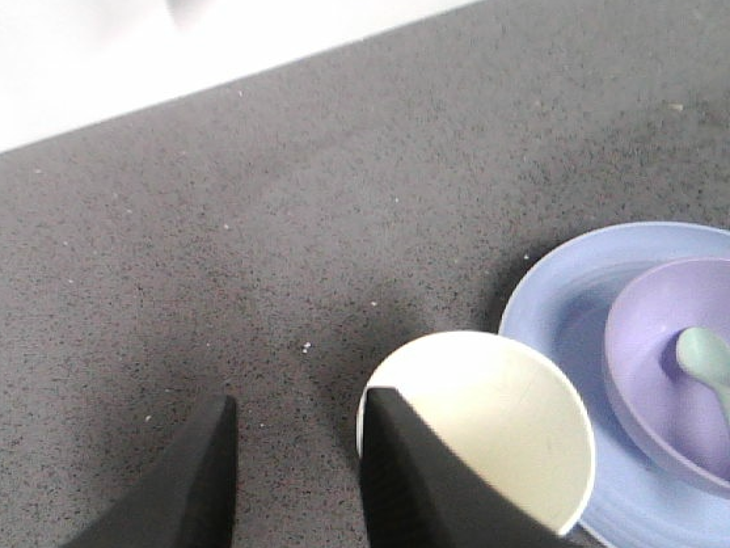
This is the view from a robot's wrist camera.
Prompt: Pushing the lavender bowl at (x=667, y=411) from its left side in the image, would it travel toward the middle or the edge of the photo?
Response: The edge

Prompt: If I poke the plate at (x=665, y=525) on its left side, will it slide toward the centre of the photo?
Response: No

Prompt: Should someone behind the camera, looking the same way, grab the plate at (x=665, y=525) with their left or right hand if they want to reach across their body?
Response: Left

Prompt: Would tapping the lavender bowl at (x=667, y=411) from the right move it closer to the middle of the image?
Response: Yes

